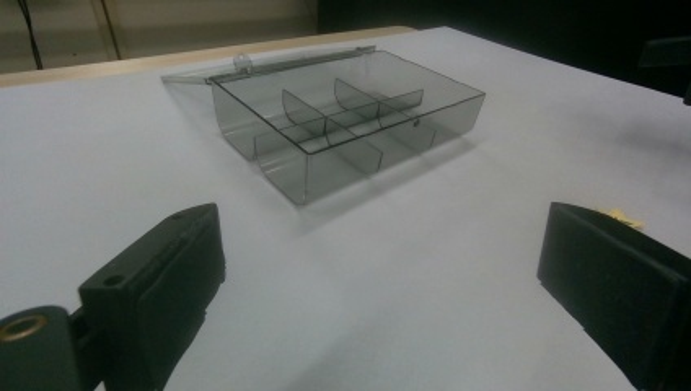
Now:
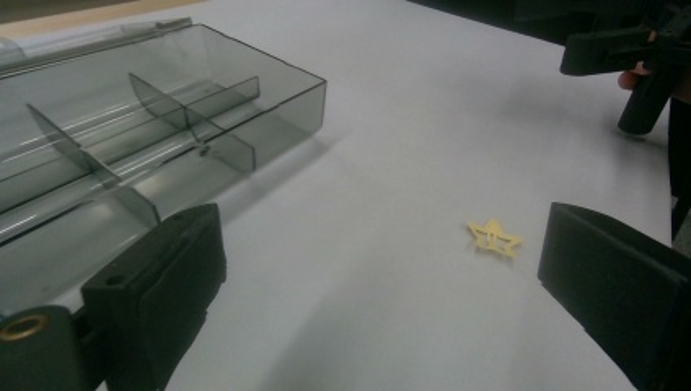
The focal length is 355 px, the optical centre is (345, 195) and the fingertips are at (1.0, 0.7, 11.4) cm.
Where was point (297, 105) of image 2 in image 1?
[454, 111]
